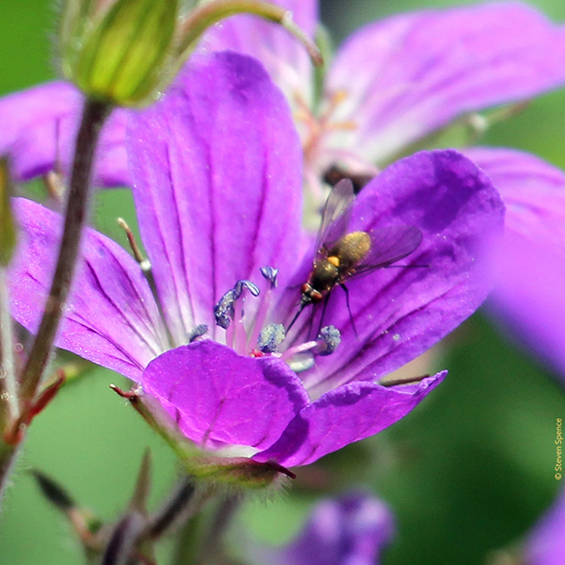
- depth to the purple flower @ (222,257) (millimeters): 81
- camera-to-purple petal @ (216,184) distance (millimeters): 79
- distance camera to the fly @ (349,249) (millimeters): 78
